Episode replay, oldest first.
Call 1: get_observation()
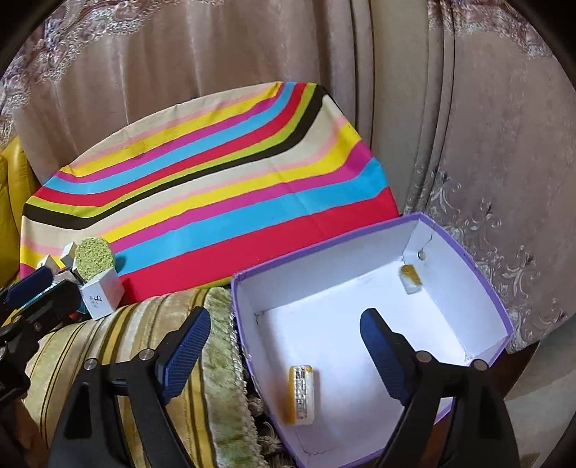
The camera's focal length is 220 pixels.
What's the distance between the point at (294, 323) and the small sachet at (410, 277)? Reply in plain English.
Straight-line distance, the point at (294, 323) to the small sachet at (410, 277): 212 mm.
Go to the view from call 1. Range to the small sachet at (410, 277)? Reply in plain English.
The small sachet at (410, 277) lies at roughly 335 mm from the camera.
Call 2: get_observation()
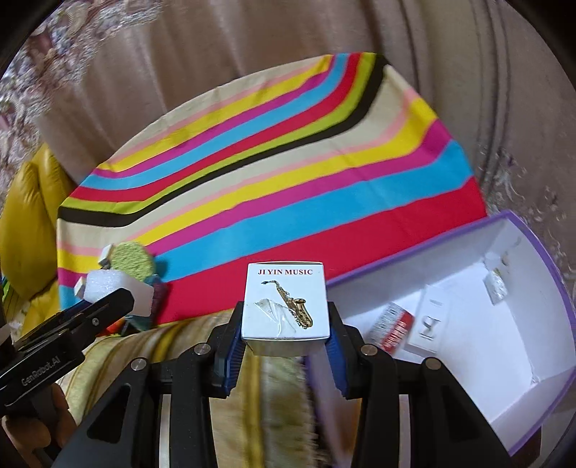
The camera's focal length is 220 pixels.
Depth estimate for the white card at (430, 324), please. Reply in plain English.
The z-distance from the camera to the white card at (430, 324) is 208 mm.
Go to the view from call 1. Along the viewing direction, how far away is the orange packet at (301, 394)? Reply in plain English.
The z-distance from the camera to the orange packet at (301, 394) is 210 mm.
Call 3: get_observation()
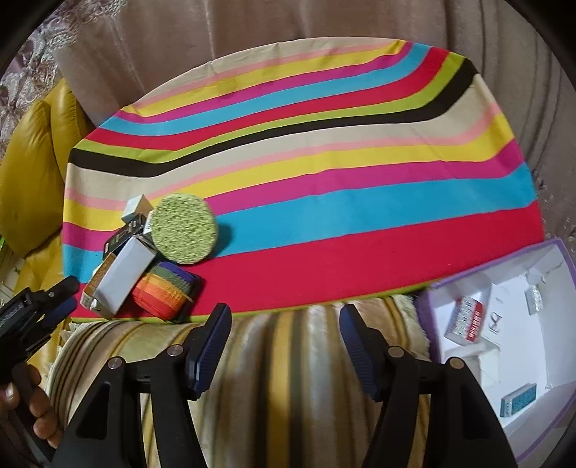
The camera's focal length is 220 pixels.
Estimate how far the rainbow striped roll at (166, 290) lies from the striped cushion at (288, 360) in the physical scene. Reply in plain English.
Between the striped cushion at (288, 360) and the rainbow striped roll at (166, 290), the distance is 137 mm.
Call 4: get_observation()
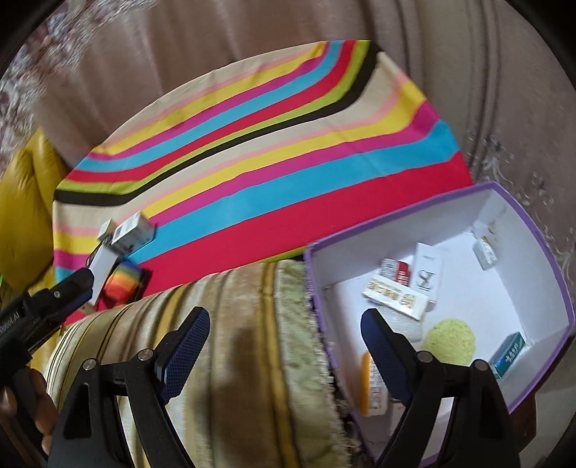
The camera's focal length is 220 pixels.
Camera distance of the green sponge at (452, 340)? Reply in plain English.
The depth of the green sponge at (452, 340) is 210 mm.
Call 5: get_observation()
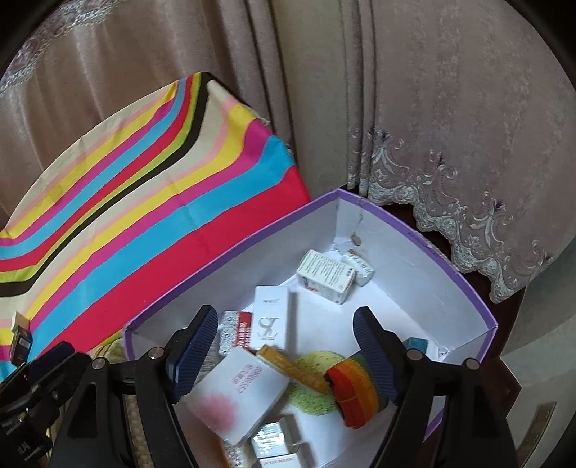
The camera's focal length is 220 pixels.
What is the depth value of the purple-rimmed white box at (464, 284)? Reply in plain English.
From where the picture was taken, the purple-rimmed white box at (464, 284) is about 160 mm away.
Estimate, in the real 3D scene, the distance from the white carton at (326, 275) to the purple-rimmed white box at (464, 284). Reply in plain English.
The Euclidean distance from the white carton at (326, 275) to the purple-rimmed white box at (464, 284) measures 165 mm.
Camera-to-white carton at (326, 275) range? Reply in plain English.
Along the camera's viewing axis, the white carton at (326, 275) is 270 mm out.
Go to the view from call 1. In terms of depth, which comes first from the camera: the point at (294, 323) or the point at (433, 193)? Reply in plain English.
For the point at (294, 323) versus the point at (433, 193), closer to the camera is the point at (294, 323).
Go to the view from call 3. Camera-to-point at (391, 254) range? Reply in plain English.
The camera depth at the point at (391, 254) is 194 mm.
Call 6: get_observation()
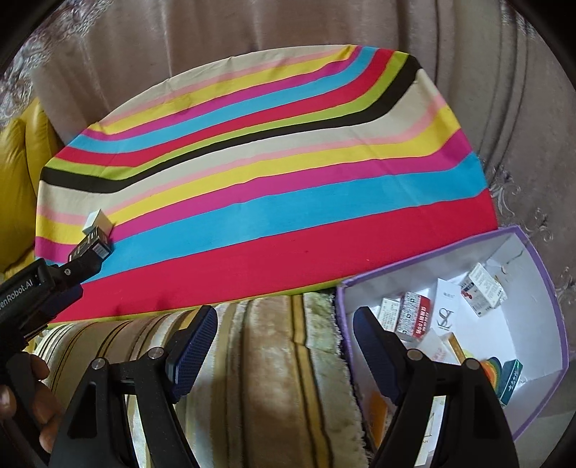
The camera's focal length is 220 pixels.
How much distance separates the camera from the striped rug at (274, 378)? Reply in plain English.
The estimated depth of the striped rug at (274, 378) from the camera is 114 mm.
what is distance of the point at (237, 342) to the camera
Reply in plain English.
In camera coordinates, the point at (237, 342) has a depth of 135 mm.
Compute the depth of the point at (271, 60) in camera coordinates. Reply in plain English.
The z-distance from the camera to the point at (271, 60) is 438 mm.
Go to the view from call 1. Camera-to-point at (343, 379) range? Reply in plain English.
The distance between the camera and the point at (343, 379) comes out to 255 mm.
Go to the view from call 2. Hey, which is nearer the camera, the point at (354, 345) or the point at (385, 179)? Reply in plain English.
Of the point at (354, 345) and the point at (385, 179), nearest the camera position is the point at (354, 345).
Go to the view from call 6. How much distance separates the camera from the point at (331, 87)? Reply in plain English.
The camera is separated from the point at (331, 87) by 425 mm.
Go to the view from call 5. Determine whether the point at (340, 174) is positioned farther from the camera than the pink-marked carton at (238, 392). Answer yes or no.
Yes.
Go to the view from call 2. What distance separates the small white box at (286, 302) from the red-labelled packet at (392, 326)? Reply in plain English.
Measured point to point, the small white box at (286, 302) and the red-labelled packet at (392, 326) are 194 mm apart.
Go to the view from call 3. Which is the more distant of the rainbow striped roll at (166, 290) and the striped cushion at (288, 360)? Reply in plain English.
Given the rainbow striped roll at (166, 290) and the striped cushion at (288, 360), the farther one from the lens is the rainbow striped roll.
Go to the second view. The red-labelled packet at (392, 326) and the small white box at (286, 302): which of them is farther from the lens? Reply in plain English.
Between the small white box at (286, 302) and the red-labelled packet at (392, 326), the one that lies farther from the camera is the red-labelled packet.
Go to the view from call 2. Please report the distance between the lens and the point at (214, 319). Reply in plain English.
The distance from the camera to the point at (214, 319) is 196 mm.
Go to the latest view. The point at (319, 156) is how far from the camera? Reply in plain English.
The camera sees the point at (319, 156) at a depth of 312 mm.
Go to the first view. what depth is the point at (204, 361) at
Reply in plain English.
In camera coordinates, the point at (204, 361) has a depth of 153 mm.
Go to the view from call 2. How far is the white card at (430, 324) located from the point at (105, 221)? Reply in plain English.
Going straight from the white card at (430, 324) to the point at (105, 221) covers 692 mm.
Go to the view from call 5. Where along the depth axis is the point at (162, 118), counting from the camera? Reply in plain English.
The point at (162, 118) has a depth from the camera of 454 mm.
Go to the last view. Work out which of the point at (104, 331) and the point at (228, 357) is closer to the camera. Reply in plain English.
Checking the point at (104, 331) against the point at (228, 357), the one with less depth is the point at (228, 357).
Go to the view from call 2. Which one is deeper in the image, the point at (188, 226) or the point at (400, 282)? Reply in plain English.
In terms of distance to the camera, between the point at (400, 282) and the point at (188, 226) the larger belongs to the point at (188, 226).
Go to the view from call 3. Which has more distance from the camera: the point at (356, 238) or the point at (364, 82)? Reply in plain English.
Of the point at (364, 82) and the point at (356, 238), the one with the larger depth is the point at (364, 82).
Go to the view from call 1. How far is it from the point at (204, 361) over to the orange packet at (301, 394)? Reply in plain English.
From the point at (204, 361) to the orange packet at (301, 394) it is 125 mm.
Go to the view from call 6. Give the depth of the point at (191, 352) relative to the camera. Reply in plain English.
The estimated depth of the point at (191, 352) from the camera is 79 mm.
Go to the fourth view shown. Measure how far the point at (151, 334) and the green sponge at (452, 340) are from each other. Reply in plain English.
The Euclidean distance from the point at (151, 334) to the green sponge at (452, 340) measures 338 mm.
